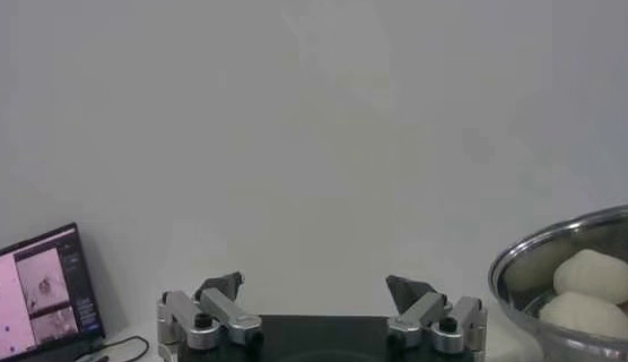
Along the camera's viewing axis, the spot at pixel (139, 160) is 0.773 m out.
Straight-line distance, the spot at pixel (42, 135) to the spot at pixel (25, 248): 0.253 m.
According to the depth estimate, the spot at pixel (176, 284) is 0.782 m from the camera.
